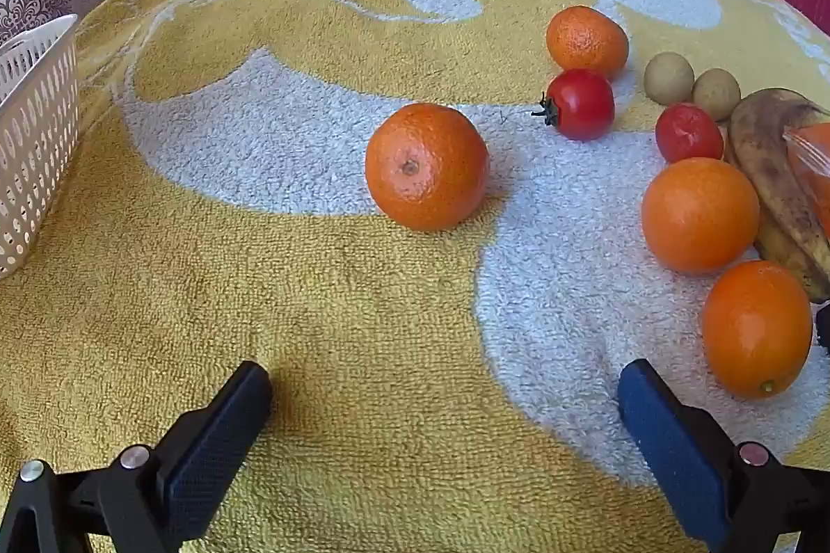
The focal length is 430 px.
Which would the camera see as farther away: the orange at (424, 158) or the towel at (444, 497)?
The orange.
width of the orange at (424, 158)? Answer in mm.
Roughly 37 mm.
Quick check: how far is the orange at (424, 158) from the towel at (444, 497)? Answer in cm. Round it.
Roughly 9 cm.
